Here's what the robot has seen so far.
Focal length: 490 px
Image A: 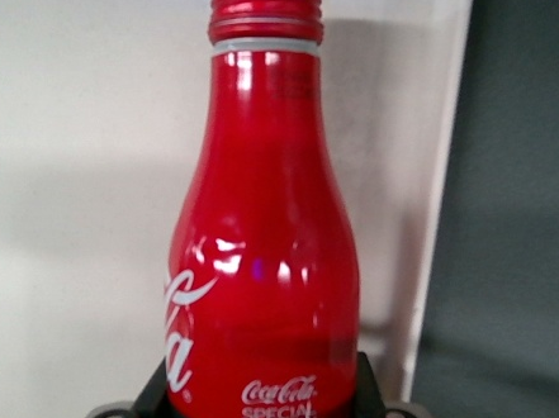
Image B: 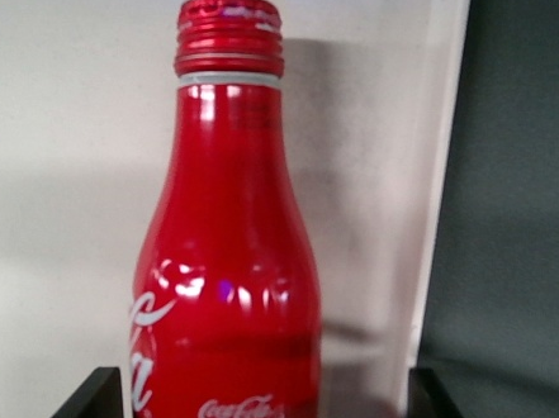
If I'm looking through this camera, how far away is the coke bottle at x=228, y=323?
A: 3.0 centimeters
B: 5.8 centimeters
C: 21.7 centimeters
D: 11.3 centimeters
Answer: D
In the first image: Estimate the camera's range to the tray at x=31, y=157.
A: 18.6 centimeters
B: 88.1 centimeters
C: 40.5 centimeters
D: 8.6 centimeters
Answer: A
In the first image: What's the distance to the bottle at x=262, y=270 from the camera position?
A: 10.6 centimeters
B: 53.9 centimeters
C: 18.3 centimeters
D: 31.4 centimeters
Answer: A
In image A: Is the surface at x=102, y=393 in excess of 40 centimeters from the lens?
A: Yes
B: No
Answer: B
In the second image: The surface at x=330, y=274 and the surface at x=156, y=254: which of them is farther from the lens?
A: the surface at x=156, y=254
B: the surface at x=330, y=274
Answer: B
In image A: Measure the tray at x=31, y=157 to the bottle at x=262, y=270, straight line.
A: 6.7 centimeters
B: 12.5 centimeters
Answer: B
